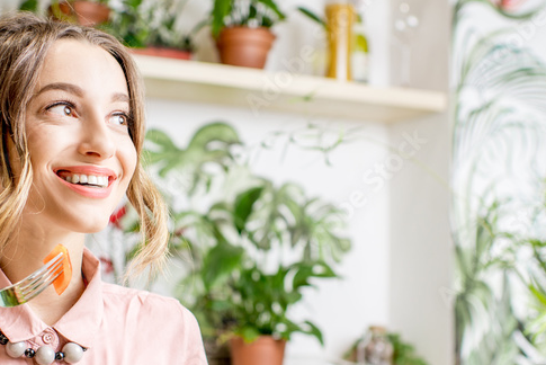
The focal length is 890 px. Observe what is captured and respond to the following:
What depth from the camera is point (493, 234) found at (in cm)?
204

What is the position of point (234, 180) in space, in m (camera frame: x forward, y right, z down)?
(3.01, -0.13, -0.01)

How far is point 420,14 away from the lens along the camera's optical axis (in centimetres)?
320

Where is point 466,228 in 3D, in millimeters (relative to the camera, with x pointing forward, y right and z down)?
(2947, 632, 150)

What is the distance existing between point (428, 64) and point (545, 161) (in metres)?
0.52

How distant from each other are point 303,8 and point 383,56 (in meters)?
0.55

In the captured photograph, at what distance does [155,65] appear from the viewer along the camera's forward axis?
2616 millimetres

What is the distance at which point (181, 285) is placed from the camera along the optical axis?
9.35 ft

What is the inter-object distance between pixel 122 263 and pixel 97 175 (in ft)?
5.21

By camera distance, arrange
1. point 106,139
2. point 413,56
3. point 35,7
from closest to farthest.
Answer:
point 106,139 → point 35,7 → point 413,56

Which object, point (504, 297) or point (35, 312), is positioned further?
point (504, 297)

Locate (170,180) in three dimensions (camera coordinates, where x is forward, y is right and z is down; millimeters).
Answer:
(2922, -337, -5)

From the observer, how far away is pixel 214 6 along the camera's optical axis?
8.98 ft

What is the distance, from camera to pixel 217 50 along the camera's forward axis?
2.92 meters

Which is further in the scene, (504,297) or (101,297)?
(504,297)

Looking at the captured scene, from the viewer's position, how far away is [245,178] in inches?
119

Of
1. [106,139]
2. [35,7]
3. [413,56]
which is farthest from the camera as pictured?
[413,56]

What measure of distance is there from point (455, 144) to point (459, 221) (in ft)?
0.83

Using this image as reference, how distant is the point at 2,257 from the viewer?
4.27 ft

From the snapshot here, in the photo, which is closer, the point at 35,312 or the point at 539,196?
the point at 35,312

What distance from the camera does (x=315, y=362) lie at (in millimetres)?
2871

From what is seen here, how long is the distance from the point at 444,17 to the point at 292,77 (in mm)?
615

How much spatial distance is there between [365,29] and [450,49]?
40cm
